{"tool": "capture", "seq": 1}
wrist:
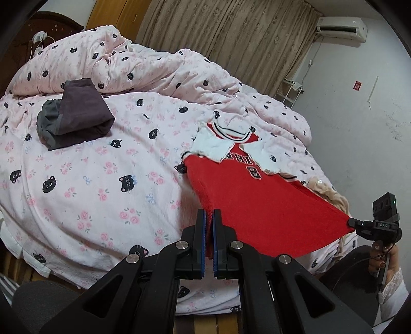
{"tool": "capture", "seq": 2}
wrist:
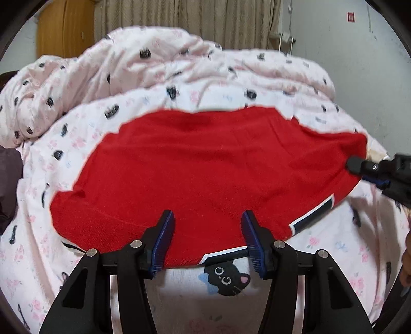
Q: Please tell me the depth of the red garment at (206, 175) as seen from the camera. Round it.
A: ~15 cm
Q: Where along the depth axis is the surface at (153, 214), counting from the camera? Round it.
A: ~12 cm
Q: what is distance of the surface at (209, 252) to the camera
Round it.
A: ~10 cm
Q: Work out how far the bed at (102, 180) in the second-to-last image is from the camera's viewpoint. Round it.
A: ~21 cm
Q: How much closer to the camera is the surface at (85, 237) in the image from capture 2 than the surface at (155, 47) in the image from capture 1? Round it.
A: 144 cm
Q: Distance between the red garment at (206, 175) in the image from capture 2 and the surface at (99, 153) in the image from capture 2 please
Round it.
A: ~15 cm
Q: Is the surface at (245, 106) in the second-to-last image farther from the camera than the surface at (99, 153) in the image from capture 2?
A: yes
